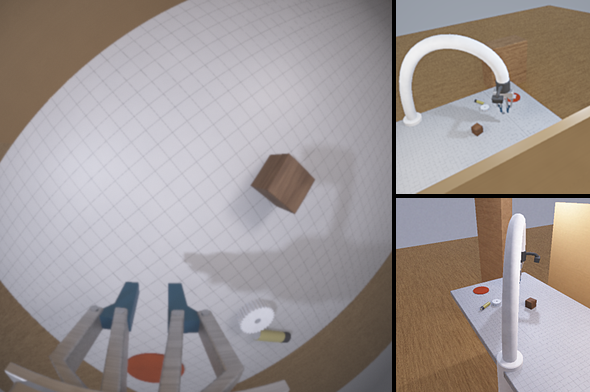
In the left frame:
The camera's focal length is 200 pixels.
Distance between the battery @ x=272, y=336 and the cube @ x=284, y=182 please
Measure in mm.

around 221 millimeters

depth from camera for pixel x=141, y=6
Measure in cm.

around 34.3 centimeters

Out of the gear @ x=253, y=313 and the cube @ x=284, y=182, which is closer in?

the cube

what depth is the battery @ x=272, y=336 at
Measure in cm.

around 22.7 centimeters

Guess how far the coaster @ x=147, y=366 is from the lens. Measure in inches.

around 8.9 inches

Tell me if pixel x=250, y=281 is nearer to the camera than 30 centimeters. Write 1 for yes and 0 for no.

1

